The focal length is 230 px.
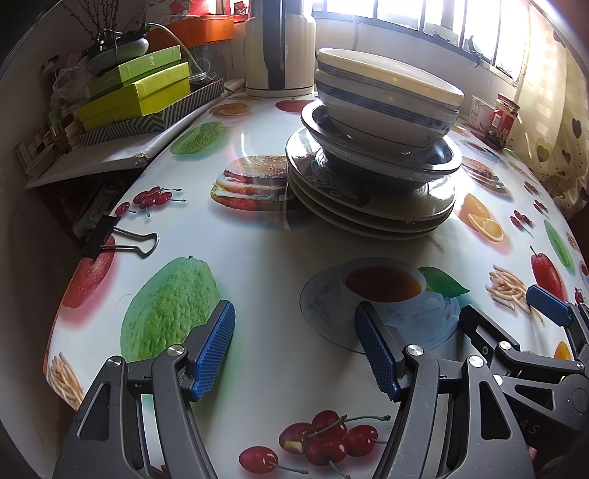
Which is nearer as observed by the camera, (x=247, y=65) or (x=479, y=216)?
(x=479, y=216)

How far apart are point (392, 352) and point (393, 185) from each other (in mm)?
108

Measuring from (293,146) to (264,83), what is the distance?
0.292 m

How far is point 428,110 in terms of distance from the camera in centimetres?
9.3

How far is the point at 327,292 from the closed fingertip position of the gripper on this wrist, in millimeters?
23

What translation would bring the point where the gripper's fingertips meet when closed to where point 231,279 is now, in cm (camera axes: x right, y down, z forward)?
(-3.8, -1.4, 0.8)

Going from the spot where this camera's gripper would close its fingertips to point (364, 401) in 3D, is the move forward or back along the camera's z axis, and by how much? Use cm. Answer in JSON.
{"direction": "back", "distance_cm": 3.7}

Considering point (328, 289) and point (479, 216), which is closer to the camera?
point (328, 289)

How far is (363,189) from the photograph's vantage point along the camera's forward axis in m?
0.140

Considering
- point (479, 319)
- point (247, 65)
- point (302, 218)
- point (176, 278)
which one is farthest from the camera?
point (247, 65)

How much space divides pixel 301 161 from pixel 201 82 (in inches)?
17.05

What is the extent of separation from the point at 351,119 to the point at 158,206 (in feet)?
0.577

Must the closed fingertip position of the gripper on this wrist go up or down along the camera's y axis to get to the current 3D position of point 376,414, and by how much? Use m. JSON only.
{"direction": "down", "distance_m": 0.052}

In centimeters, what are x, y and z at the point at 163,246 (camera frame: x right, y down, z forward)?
(-9.9, 0.0, 15.3)

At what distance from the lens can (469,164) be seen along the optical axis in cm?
24.4

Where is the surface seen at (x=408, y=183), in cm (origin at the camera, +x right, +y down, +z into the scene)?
(7.7, -4.3, 13.3)

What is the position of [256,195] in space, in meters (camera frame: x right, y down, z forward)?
(-0.031, -0.044, 0.185)

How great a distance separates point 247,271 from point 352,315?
0.070 meters

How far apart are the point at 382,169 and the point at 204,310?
0.133 meters

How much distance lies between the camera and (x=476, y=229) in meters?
0.165

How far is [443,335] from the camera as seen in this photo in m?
0.112

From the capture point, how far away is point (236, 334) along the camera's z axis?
0.117m

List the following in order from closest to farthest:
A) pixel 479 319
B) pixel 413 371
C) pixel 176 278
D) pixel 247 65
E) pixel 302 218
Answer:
1. pixel 413 371
2. pixel 479 319
3. pixel 176 278
4. pixel 302 218
5. pixel 247 65

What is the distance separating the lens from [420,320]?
11.9 cm

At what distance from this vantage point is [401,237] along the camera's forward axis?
14.1cm

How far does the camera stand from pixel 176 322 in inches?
4.69
